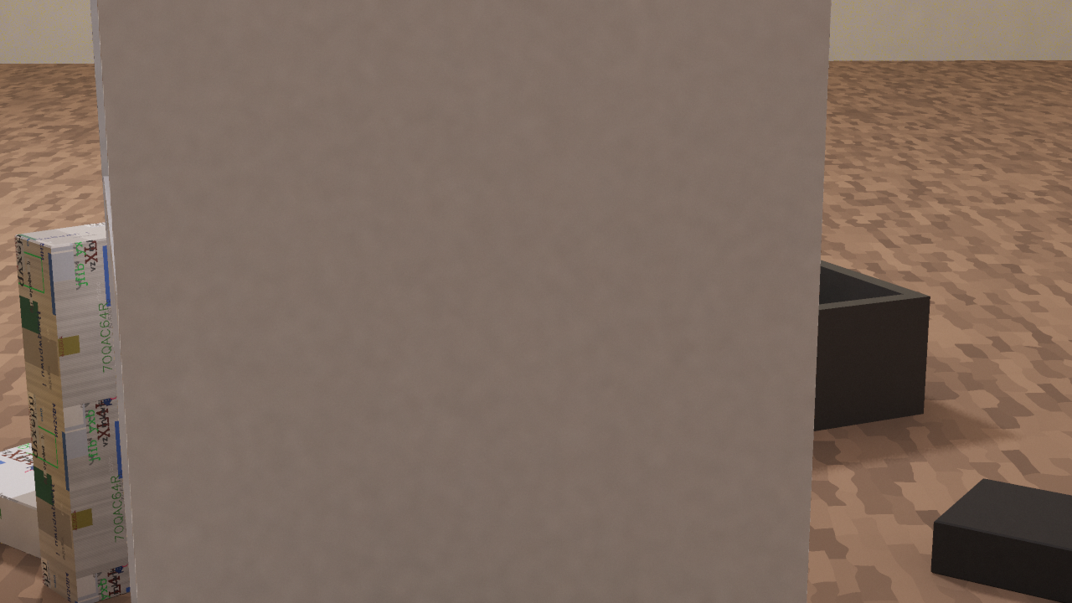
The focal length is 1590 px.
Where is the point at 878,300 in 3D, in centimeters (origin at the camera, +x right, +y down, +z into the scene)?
(20.6, -0.1, 95.5)

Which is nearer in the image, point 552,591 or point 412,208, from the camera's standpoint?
point 412,208

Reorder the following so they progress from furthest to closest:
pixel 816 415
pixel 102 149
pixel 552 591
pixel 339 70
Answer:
pixel 816 415 → pixel 102 149 → pixel 552 591 → pixel 339 70

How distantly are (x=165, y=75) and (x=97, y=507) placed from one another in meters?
0.400

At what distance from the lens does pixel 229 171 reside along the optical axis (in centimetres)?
35.9

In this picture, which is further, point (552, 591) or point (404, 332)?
point (552, 591)

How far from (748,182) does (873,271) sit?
1.008m

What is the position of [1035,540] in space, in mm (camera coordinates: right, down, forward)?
(225, 108, 714)

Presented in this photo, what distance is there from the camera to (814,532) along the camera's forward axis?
795mm

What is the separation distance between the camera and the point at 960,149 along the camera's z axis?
2.085 metres

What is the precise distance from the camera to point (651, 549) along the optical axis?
41.1 cm

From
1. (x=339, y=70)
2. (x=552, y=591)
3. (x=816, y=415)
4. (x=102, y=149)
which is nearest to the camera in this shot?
(x=339, y=70)

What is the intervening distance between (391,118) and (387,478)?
0.288 feet

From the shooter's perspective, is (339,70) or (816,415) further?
(816,415)

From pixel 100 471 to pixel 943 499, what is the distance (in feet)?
1.415

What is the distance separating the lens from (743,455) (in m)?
0.412

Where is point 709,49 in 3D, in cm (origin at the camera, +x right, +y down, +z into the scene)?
(4.2, -6.1, 38.4)

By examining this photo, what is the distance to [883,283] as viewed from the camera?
3.276 feet

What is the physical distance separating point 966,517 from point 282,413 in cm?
45.7

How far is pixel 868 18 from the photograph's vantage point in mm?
3329

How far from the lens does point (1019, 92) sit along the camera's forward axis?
9.012ft

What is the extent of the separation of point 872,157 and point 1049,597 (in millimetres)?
1353

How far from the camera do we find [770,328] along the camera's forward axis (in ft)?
1.330
